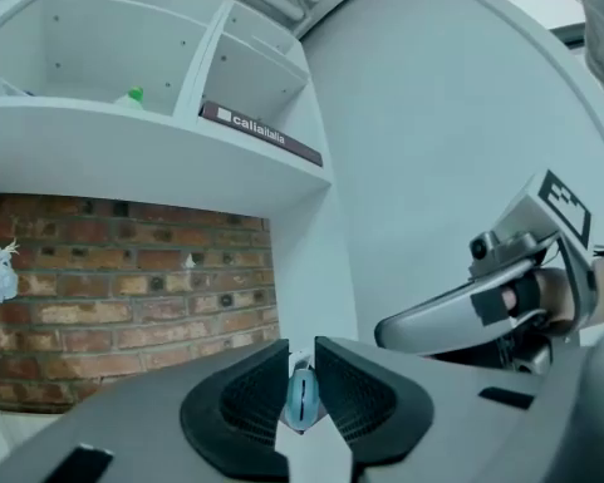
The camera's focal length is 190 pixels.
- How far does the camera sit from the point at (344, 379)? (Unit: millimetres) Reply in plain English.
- Along the camera's viewing axis, the point at (344, 379) is 76 mm out.
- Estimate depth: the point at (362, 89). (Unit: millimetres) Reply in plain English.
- The z-distance from the camera to the point at (362, 89) is 702 mm.
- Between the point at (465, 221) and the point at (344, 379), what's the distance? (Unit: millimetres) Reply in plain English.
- The direct distance between the point at (465, 221) and the point at (344, 379) works out to 594 mm.
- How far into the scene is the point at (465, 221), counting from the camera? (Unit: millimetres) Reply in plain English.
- The point at (465, 221) has a depth from the camera of 445 mm.
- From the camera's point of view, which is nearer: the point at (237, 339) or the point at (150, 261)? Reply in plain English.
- Looking at the point at (237, 339) and the point at (150, 261), the camera sits closer to the point at (150, 261).
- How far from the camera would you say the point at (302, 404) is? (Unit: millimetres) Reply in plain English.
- The point at (302, 404) appears at a camera distance of 90 mm.
